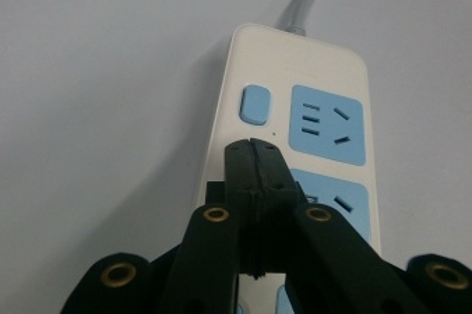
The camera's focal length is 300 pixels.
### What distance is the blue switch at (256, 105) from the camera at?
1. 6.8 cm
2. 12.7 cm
2

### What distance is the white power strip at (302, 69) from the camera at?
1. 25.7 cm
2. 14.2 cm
2

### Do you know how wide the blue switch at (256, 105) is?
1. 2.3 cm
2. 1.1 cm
2

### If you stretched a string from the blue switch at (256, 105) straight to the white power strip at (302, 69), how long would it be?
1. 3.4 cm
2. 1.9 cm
1

